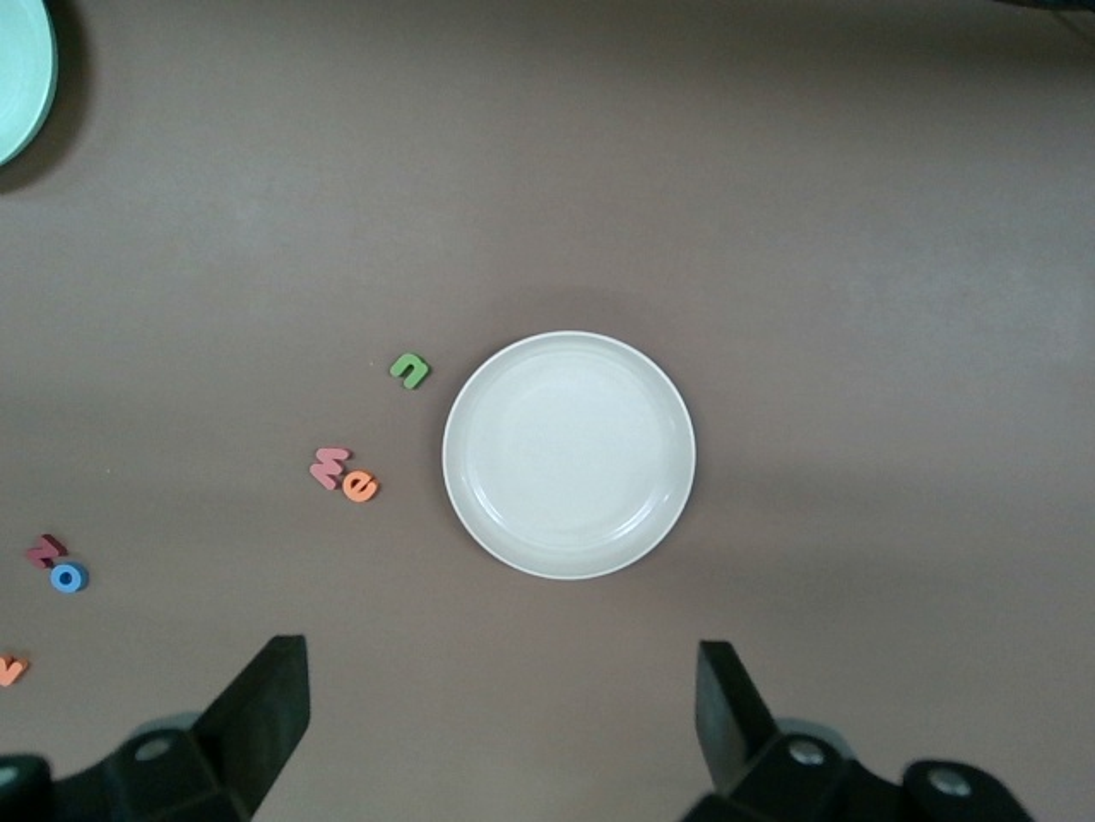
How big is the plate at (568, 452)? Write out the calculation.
Real span ≈ 19.7 cm
Opposite edges: (443, 454), (693, 454)
Span in the image = 693 − 443 = 250 px
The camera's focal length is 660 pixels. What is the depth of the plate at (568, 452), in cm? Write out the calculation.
Distance = focal length × real span / span in the image = 660 × 19.7 / 250 = 52.0 cm
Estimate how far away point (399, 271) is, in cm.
52.3
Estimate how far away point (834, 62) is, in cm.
50.4
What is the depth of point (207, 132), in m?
0.509
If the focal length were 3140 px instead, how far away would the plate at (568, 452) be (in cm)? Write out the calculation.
Distance = focal length × real span / span in the image = 3140 × 19.7 / 250 = 247.4 cm
